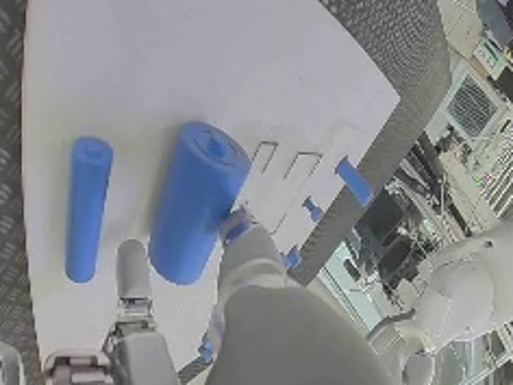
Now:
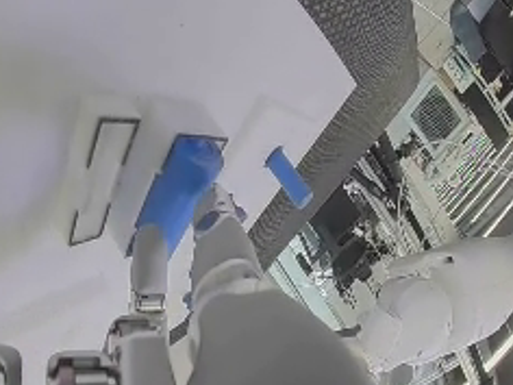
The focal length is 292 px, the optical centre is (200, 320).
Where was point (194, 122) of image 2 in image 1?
[303, 143]
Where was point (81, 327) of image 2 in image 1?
[191, 310]
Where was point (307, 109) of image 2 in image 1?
[365, 124]
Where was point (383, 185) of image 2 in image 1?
[425, 182]
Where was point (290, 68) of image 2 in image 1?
[355, 96]
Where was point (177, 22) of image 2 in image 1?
[297, 75]
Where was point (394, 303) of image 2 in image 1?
[442, 286]
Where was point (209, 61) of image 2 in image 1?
[310, 99]
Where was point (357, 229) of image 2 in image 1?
[401, 228]
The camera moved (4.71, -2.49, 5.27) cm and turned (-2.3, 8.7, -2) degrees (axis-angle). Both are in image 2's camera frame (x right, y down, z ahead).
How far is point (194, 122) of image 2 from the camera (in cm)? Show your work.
In image 1: (303, 143)
Lens distortion: too large to triangulate
Estimated depth ≈ 12.3 cm
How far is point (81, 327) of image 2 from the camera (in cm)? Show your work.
In image 1: (191, 310)
Lens distortion: too large to triangulate
Estimated depth ≈ 23.3 cm
